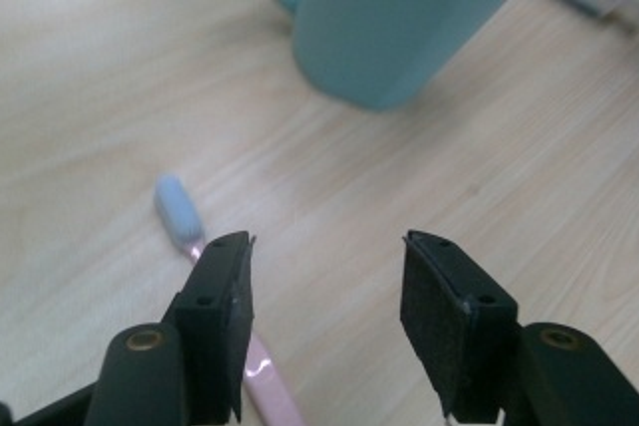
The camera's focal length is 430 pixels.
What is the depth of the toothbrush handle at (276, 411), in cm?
15.2
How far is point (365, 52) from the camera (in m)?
0.18
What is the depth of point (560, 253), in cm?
21.0
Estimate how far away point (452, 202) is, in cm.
20.5
